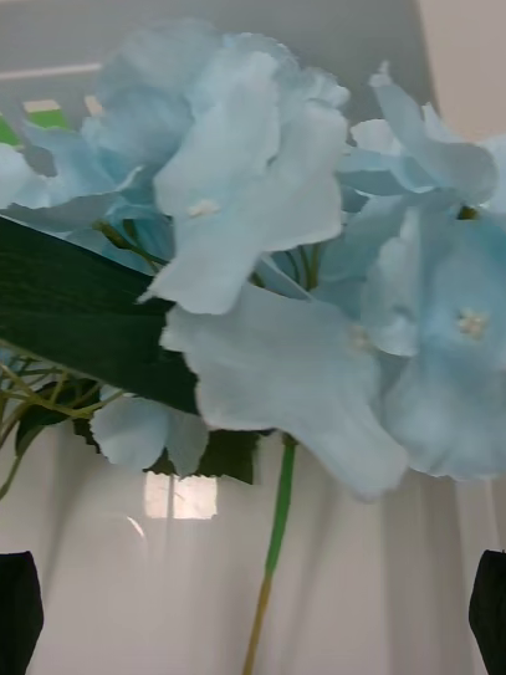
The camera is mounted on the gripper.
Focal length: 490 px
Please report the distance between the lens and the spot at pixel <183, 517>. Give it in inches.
8.0
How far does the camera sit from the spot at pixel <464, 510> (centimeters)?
16.9
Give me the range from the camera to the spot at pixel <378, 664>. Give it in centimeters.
18.2
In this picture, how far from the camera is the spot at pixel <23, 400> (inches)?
7.5
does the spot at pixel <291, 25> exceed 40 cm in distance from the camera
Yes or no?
no
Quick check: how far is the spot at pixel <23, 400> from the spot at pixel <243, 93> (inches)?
5.7
